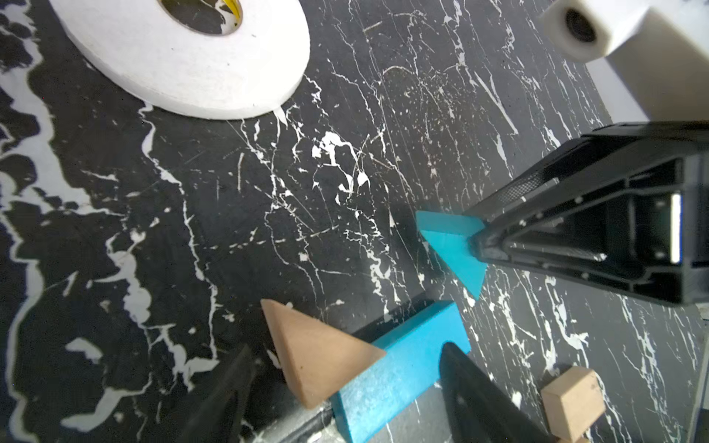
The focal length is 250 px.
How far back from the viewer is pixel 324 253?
0.140 m

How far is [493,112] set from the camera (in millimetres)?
262

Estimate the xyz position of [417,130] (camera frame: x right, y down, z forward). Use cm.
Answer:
(5.7, -6.5, 20.1)

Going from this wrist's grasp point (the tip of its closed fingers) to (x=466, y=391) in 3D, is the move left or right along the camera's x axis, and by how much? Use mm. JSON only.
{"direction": "right", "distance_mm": 35}

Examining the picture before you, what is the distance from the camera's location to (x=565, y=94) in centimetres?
36.8

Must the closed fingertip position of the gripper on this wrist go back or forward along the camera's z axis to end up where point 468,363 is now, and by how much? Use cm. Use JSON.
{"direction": "back", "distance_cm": 1.7}

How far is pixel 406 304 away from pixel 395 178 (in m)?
0.081

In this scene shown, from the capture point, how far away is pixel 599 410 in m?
0.197

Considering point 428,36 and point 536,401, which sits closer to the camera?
point 536,401

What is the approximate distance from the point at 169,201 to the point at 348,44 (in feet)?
0.529

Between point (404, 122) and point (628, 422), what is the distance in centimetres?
34.3

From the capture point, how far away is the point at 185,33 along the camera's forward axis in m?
0.124

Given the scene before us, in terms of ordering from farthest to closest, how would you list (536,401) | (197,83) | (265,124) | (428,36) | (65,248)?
(428,36) > (536,401) > (265,124) > (197,83) > (65,248)

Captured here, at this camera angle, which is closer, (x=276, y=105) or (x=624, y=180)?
(x=624, y=180)

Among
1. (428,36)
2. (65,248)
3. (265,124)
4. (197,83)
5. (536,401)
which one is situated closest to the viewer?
(65,248)

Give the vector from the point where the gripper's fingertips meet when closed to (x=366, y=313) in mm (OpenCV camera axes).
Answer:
(11, 2, 48)

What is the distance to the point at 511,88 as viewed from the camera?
295 millimetres

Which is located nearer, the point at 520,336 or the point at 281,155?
the point at 281,155

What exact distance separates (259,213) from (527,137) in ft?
1.007

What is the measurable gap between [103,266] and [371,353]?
0.374 feet

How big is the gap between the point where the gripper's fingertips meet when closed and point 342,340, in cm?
0.9

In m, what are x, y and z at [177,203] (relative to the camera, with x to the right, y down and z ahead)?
(-0.078, -0.006, 0.114)

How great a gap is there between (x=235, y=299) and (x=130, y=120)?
9.1cm

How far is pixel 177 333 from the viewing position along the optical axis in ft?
0.339

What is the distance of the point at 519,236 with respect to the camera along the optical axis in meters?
0.119

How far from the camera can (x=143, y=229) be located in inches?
4.18

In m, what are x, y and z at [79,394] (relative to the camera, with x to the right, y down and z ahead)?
(-0.094, 0.059, 0.087)
